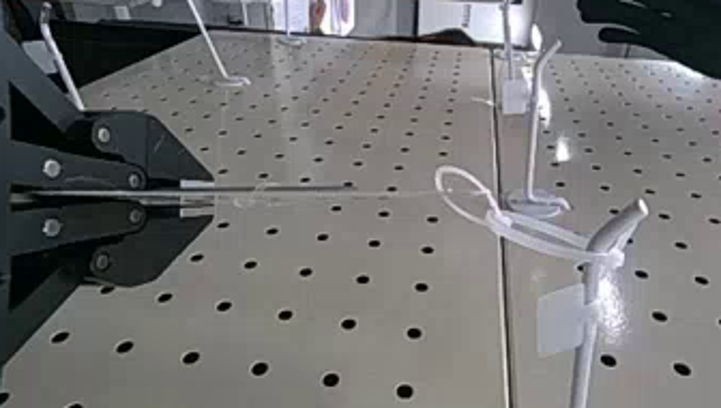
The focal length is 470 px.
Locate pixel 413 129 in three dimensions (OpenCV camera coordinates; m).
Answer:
(0.044, -0.061, 0.380)

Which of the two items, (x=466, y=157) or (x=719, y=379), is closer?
(x=719, y=379)

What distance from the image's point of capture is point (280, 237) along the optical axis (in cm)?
26.1

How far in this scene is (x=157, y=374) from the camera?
0.617 feet

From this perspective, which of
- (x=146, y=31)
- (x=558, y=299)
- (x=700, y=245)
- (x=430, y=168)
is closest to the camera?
(x=558, y=299)

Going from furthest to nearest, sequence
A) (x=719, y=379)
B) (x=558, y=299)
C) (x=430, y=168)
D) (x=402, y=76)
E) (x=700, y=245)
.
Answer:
(x=402, y=76)
(x=430, y=168)
(x=700, y=245)
(x=719, y=379)
(x=558, y=299)

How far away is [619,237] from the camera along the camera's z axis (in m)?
0.101

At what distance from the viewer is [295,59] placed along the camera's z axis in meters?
0.555

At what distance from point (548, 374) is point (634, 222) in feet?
0.348

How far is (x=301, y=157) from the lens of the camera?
34.0 cm

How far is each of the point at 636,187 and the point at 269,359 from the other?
0.255 metres

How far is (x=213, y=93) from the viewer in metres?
0.454

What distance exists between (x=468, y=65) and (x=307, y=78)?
0.624 feet

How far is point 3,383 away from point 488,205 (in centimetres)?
24.4

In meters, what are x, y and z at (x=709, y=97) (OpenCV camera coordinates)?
(0.357, -0.109, 0.444)

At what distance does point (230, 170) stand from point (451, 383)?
0.693 ft

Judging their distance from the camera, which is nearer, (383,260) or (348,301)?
(348,301)

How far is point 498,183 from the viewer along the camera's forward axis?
0.311 m

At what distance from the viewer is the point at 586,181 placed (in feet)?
1.004

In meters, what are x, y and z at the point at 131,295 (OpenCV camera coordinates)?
(-0.106, 0.042, 0.226)

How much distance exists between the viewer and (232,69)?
0.520 m

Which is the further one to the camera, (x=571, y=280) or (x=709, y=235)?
(x=709, y=235)

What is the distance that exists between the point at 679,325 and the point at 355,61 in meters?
0.444
